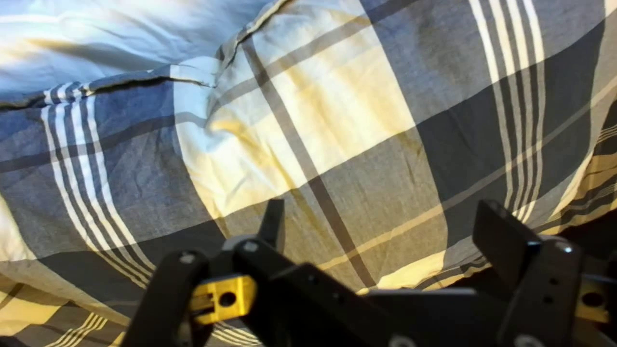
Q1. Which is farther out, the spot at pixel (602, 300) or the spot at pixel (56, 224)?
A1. The spot at pixel (56, 224).

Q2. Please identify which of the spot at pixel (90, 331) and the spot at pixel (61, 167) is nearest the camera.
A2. The spot at pixel (61, 167).

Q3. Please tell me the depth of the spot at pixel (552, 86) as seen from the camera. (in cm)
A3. Approximately 25.3 cm.

